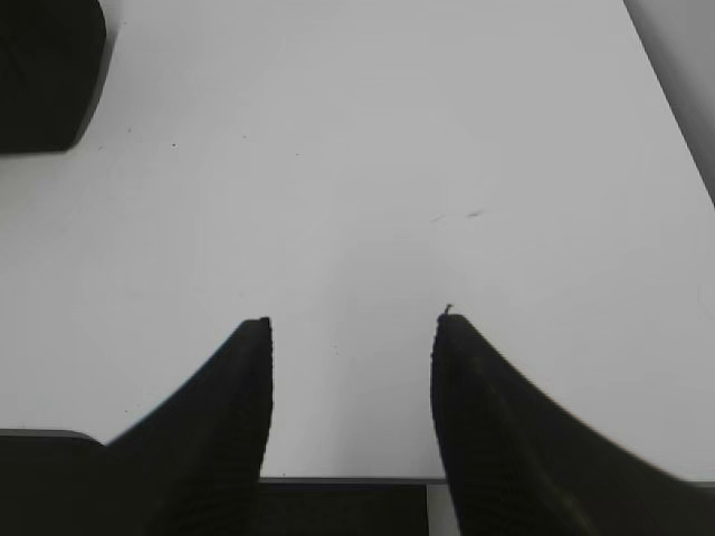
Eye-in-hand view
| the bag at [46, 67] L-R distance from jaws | Left 8.4 in. |
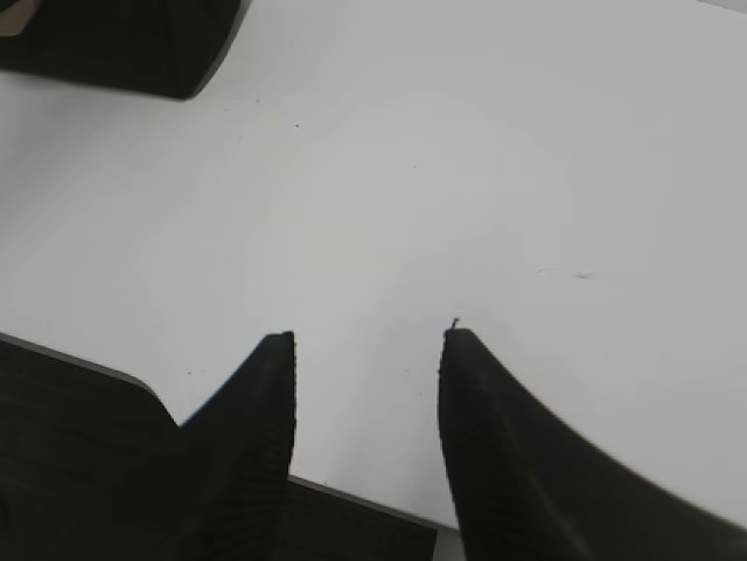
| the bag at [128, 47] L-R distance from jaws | Left 6.6 in. |
